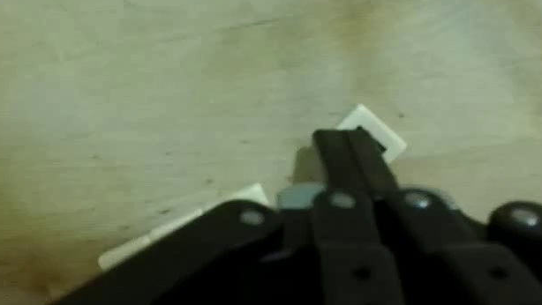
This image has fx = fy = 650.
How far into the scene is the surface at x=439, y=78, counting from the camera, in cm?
The camera is 18.4 cm from the surface at x=439, y=78.
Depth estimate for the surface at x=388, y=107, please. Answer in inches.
Depth: 7.3 in.
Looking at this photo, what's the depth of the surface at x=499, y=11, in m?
Around 0.177 m.
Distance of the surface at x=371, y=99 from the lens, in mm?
Depth: 186 mm.
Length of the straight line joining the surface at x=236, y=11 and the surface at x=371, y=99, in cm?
Looks like 4.6 cm.
